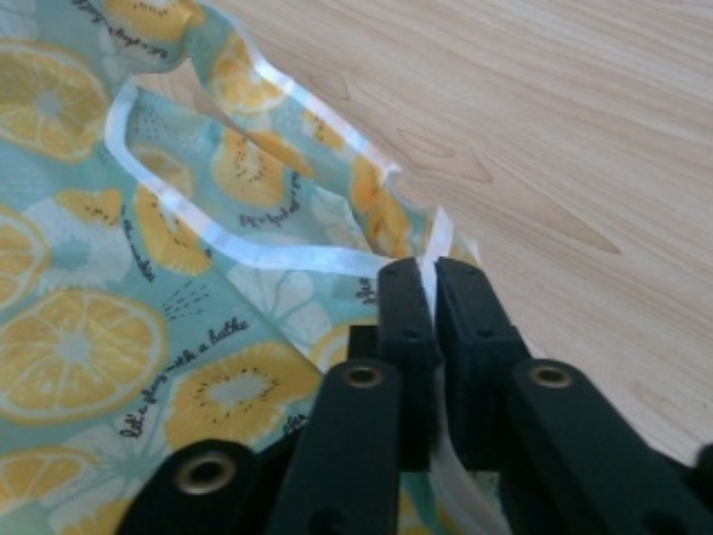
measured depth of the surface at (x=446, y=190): 25.2 cm
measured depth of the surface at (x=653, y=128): 24.7 cm
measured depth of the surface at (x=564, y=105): 26.1 cm
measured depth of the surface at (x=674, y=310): 21.0 cm
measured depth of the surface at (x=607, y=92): 26.0 cm
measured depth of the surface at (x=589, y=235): 23.0 cm
